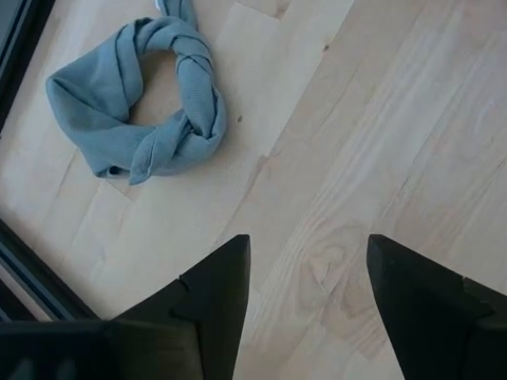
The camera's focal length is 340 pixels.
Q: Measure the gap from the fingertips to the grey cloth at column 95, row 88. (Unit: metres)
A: ~0.27 metres
